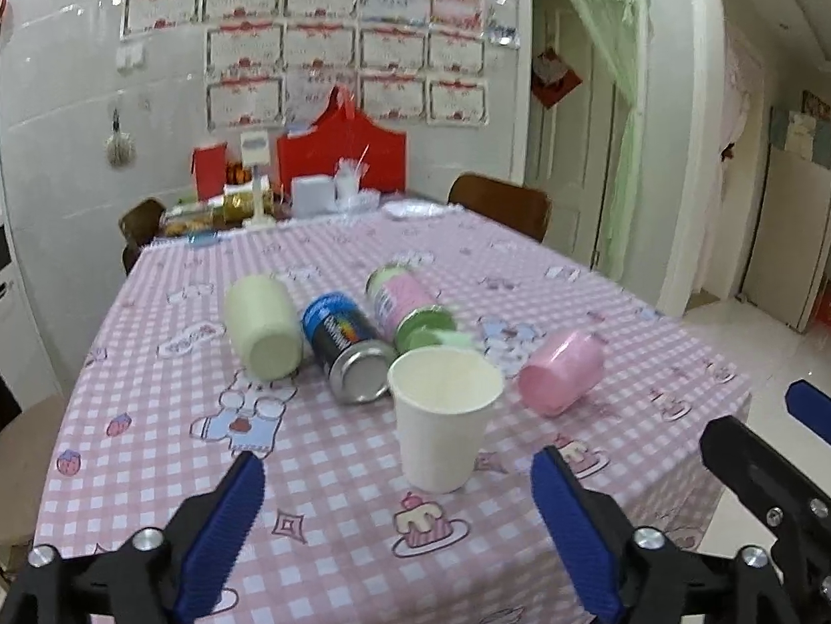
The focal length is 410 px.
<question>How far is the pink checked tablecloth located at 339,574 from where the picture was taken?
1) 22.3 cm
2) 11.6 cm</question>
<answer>1</answer>
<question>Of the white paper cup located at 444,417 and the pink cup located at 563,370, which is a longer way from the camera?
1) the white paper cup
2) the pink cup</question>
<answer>2</answer>
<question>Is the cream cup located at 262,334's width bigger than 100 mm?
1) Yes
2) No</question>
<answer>2</answer>
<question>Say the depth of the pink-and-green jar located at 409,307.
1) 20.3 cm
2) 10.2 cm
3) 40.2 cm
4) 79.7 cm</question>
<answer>3</answer>
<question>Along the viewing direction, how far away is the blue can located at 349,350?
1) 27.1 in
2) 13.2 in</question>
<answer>2</answer>
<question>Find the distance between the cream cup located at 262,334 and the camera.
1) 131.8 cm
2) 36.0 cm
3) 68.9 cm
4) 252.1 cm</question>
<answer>2</answer>
